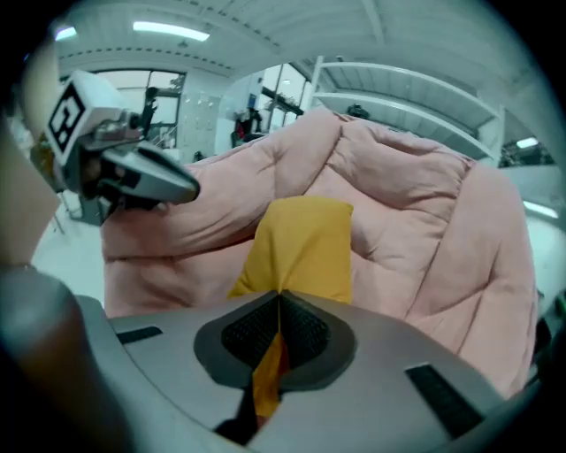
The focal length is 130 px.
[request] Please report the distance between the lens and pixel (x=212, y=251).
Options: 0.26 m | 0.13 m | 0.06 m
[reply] 0.26 m
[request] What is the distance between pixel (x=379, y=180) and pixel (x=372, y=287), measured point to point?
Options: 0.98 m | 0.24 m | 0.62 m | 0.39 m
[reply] 0.24 m
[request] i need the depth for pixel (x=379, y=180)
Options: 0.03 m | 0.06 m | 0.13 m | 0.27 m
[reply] 0.27 m
